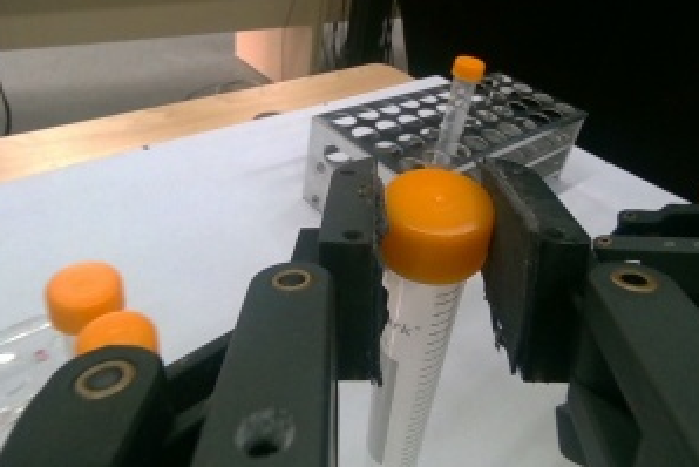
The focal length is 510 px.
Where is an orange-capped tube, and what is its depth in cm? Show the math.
Location: (120, 329)
Opposite edges: (80, 332), (155, 332)
Apparent size = 155 - 80 = 75 px
True size ≈ 1.9 cm
Distance = focal length × true size / apparent size = 510 × 1.9 / 75 = 12.9 cm
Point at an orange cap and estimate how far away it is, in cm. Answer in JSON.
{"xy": [442, 212], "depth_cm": 9.6}
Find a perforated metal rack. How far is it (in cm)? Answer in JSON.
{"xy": [524, 125], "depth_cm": 42.1}
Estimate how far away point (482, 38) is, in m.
1.348
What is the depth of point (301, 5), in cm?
176.9
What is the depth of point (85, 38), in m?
1.411
